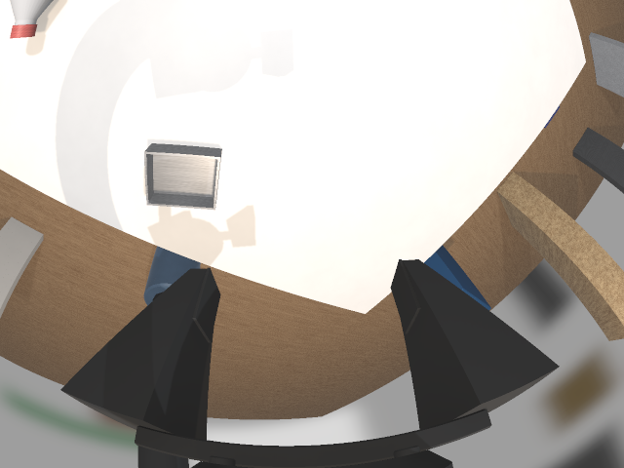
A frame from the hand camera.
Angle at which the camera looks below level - 49 deg
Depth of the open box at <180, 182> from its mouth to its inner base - 0.023 m
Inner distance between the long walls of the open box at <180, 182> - 0.058 m
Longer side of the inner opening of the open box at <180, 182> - 0.076 m
